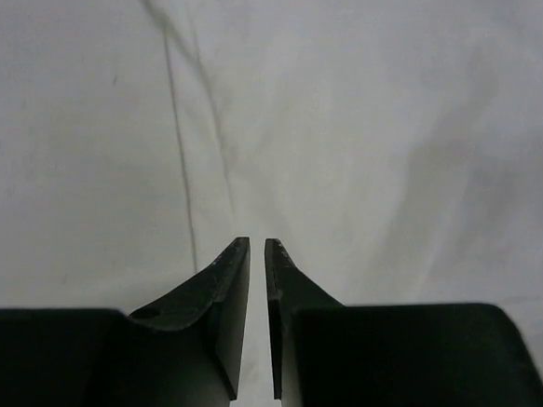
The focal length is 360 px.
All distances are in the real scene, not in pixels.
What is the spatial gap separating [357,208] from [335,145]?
48 mm

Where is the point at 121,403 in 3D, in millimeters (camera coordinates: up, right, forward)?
(-21, -15, 37)

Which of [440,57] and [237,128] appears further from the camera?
[440,57]

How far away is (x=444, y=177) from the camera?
28.4 cm

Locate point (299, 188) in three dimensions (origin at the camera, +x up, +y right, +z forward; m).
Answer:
(0.011, 0.020, 0.257)

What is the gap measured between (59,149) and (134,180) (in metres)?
0.05

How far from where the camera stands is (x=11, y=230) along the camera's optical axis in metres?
0.22

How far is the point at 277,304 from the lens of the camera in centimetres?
8.1

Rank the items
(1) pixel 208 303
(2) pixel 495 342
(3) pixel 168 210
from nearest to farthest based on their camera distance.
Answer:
(2) pixel 495 342 < (1) pixel 208 303 < (3) pixel 168 210

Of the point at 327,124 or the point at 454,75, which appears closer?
the point at 327,124

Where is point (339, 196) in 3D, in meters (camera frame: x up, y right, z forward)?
(0.005, 0.049, 0.263)

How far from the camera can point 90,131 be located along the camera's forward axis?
0.23 meters

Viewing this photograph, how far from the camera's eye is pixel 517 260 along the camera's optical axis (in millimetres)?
294

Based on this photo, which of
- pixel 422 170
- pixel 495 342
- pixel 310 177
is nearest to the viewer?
pixel 495 342

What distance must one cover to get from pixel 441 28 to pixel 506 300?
0.736 ft

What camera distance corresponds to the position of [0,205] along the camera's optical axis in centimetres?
21.6

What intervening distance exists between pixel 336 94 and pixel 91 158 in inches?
6.90

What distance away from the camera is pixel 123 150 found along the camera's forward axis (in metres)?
0.23

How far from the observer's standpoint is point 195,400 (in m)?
0.06

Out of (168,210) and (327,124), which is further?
(327,124)

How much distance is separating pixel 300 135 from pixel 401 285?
0.13 metres

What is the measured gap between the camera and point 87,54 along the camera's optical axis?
0.765 feet

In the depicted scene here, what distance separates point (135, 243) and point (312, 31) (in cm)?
19.6
